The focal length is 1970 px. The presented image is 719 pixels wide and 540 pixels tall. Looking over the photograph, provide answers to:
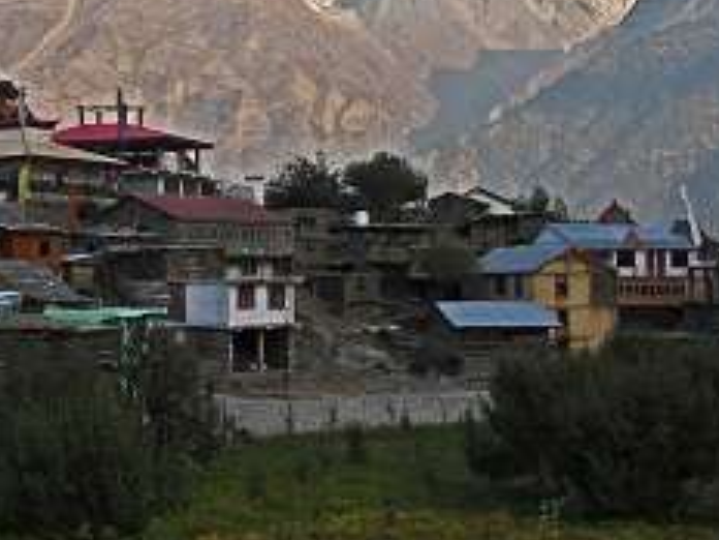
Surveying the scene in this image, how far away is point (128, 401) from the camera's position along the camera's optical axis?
3285 centimetres

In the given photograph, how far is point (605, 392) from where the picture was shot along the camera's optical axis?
3694cm

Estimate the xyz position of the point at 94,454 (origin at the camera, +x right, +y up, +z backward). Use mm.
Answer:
(-3608, -2510, -26739)

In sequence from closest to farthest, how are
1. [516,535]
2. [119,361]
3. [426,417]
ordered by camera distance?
[516,535] → [119,361] → [426,417]

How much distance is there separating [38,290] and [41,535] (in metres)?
33.7

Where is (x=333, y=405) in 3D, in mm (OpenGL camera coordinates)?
(-744, -3695, -54407)

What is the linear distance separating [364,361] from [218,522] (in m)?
36.1

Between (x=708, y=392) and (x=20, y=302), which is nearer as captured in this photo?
(x=708, y=392)

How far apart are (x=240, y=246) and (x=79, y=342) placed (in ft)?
62.8

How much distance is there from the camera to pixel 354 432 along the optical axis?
4350 cm

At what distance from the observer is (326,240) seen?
78.4 meters

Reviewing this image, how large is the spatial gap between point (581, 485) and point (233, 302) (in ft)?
93.8

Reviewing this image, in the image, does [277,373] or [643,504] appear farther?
[277,373]

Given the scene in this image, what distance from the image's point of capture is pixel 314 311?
72.4 m

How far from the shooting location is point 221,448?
40722mm

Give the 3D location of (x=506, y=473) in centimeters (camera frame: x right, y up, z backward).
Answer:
(287, -398, -3929)

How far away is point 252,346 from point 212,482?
27.5 metres

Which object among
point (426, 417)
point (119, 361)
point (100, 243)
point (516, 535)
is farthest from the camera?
point (100, 243)

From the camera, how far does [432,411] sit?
5617 cm

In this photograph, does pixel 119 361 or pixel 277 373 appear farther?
pixel 277 373

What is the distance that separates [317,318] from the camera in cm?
7157

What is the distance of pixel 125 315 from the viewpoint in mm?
55630

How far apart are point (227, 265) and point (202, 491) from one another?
102 ft
